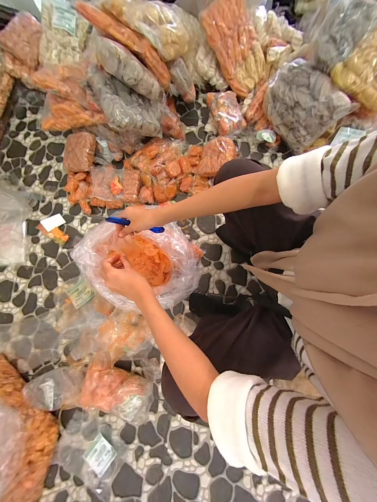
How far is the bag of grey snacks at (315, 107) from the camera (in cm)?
65.7
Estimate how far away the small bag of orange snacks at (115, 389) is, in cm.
60.8
